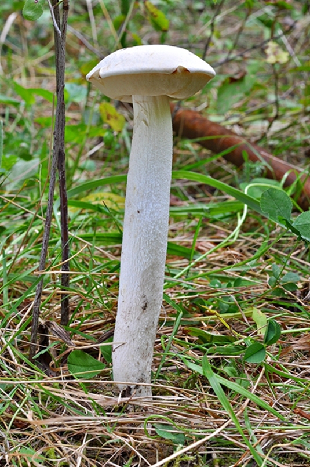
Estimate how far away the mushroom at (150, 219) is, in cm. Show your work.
Edge pixels: (186, 50), (119, 389)
True span ≈ 17.7 cm
Apparent span = √((186 − 119)² + (389 − 50)²) = 346 px
Focal length ≈ 1080 px
Depth = focal length × true span / apparent span = 1080 × 17.7 / 346 = 55.2 cm
